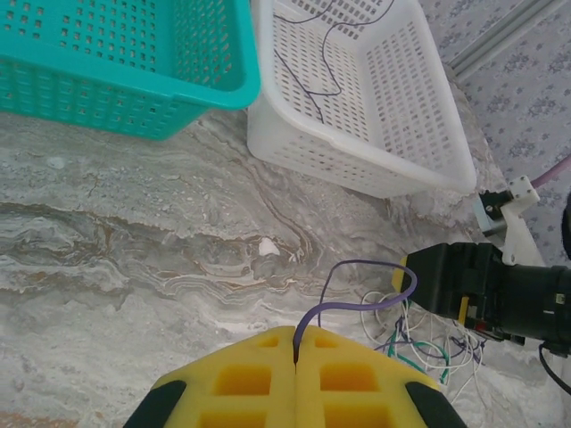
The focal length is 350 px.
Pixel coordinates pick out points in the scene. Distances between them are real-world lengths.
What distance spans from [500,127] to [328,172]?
609 mm

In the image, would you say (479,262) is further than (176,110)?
Yes

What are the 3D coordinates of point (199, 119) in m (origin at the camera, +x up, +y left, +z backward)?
(0.093, 0.088, -0.339)

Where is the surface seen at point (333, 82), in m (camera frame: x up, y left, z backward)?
(0.182, -0.060, -0.481)

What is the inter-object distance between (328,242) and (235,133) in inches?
5.81

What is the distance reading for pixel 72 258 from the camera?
233 millimetres

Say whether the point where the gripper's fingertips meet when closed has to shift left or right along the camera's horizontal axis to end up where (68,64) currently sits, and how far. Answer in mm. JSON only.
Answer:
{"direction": "left", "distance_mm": 113}

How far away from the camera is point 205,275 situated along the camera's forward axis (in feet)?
0.918

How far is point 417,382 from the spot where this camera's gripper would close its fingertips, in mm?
37

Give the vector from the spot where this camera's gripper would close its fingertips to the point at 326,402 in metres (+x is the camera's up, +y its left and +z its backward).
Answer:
(0.004, -0.005, 0.035)

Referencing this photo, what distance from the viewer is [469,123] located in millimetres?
711

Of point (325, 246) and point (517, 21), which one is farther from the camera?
point (517, 21)

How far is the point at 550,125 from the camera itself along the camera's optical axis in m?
0.691

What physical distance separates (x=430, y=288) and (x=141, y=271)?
0.231 metres

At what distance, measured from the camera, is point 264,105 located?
0.279m

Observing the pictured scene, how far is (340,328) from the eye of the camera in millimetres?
330

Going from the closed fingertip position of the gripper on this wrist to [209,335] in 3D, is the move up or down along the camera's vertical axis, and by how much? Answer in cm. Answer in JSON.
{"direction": "down", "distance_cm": 5.6}

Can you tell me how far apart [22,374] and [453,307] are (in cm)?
30.2

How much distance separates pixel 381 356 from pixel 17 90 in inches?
10.11

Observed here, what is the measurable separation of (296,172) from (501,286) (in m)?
0.219

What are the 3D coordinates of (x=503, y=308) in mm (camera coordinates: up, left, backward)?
(-73, -165, -267)

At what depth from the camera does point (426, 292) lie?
0.295 meters

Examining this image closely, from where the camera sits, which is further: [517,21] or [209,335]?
[517,21]

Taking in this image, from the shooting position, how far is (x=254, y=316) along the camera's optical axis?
28.8 cm

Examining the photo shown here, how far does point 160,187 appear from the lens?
0.288 m

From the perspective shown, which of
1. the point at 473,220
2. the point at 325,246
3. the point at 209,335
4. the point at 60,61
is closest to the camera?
the point at 60,61

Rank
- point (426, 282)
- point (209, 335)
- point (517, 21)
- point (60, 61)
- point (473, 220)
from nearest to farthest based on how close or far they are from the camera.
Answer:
point (60, 61)
point (209, 335)
point (426, 282)
point (473, 220)
point (517, 21)
